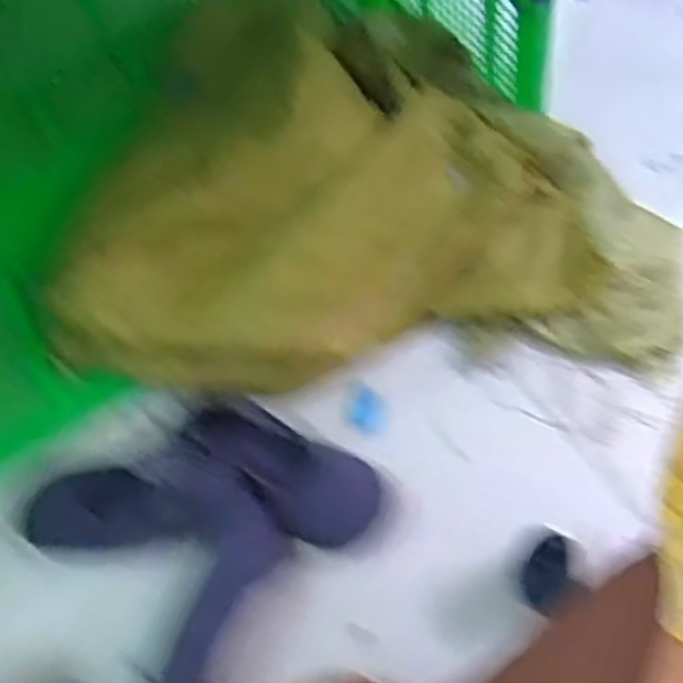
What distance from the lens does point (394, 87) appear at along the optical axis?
44.09 inches

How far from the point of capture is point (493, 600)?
37.45 inches

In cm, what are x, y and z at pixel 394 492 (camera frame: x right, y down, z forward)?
(5.8, 15.6, 100.0)

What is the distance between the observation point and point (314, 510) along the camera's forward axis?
977 mm

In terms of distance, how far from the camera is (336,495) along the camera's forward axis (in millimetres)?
989

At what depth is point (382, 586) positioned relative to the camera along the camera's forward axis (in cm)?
95.8

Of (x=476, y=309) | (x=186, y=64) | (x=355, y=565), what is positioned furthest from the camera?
(x=186, y=64)

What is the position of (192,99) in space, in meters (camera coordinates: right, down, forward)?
(-0.206, -0.336, 1.275)

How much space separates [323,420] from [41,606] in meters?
0.330

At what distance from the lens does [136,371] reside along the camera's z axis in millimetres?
1079

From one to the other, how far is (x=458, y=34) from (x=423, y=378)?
450 millimetres

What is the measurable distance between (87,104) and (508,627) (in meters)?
0.890

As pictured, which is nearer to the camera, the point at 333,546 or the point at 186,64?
the point at 333,546

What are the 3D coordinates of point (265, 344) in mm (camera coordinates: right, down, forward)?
(-80, 1, 1019)

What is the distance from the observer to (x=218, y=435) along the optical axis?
100.5 cm

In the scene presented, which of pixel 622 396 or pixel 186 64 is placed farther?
pixel 186 64

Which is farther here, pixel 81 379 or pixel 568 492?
pixel 81 379

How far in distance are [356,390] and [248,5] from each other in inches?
24.26

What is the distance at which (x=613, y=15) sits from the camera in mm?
1291

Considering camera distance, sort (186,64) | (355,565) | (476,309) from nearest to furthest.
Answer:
(355,565) < (476,309) < (186,64)

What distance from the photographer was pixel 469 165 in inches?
42.22

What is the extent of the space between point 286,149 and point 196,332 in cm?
22.8

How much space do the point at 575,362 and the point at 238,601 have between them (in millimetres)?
436
